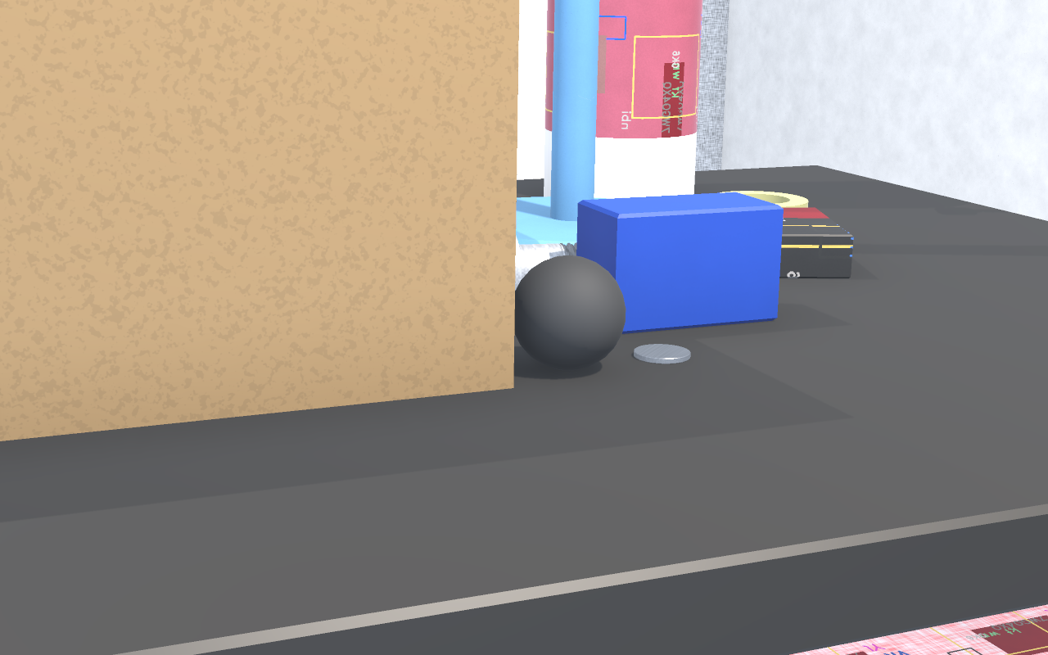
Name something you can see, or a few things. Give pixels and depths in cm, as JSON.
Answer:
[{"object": "ball", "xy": [568, 313], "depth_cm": 51.1}, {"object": "block", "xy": [687, 257], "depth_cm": 58.6}]

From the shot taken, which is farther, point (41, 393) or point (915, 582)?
point (41, 393)

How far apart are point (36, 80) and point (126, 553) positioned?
144 millimetres

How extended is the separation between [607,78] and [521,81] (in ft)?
1.65

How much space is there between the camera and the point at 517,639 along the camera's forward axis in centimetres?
35.3

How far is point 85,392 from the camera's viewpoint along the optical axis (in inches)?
17.93

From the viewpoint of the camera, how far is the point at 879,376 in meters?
0.53

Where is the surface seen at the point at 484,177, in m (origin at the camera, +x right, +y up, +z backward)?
(-0.013, 0.048, -0.489)

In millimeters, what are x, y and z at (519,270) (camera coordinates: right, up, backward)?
(-2, 23, -607)

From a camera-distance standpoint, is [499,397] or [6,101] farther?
[499,397]

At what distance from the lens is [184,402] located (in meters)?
0.47

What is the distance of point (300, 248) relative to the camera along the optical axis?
0.47m

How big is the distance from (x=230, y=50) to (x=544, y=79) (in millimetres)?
908

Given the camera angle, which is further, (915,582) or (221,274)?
(221,274)

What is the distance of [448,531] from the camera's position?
386 mm

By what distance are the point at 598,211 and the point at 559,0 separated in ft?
0.56

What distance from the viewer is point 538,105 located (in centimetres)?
134.4

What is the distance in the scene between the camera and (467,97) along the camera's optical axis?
0.48 metres
